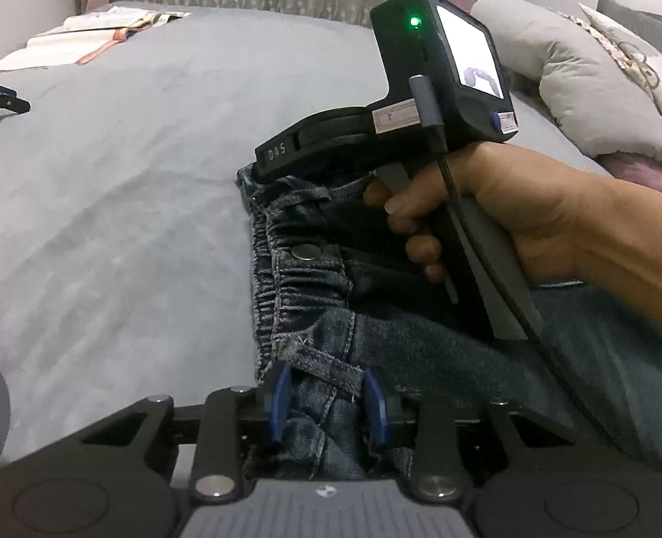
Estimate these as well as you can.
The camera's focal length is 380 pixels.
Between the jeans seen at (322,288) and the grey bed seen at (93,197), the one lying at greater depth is the grey bed.
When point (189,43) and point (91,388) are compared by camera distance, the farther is point (189,43).
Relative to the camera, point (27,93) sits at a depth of 39.4 cm.
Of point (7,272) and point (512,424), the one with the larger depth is point (7,272).
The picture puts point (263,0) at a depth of 186.2 cm.
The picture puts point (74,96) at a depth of 38.8 cm.
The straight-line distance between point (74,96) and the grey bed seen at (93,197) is 28.5 cm.
